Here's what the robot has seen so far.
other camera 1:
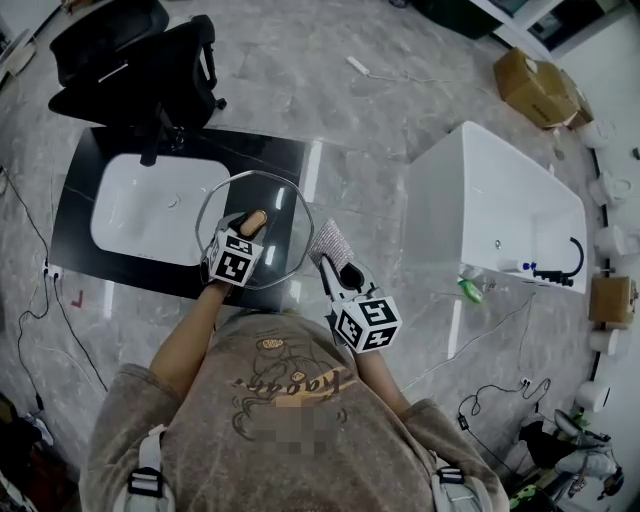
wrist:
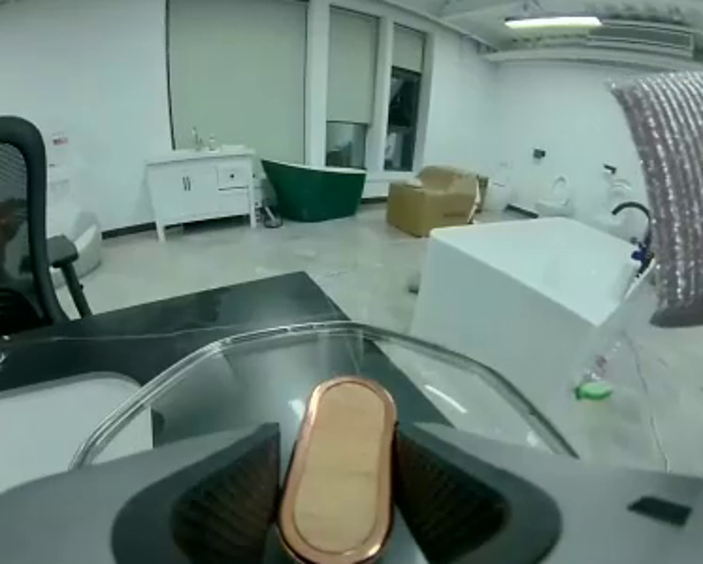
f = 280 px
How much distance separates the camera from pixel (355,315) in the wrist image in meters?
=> 1.6
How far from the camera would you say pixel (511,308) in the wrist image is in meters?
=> 0.9
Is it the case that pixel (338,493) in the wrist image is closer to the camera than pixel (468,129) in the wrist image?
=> Yes
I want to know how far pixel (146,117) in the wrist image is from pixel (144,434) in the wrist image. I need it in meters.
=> 3.3
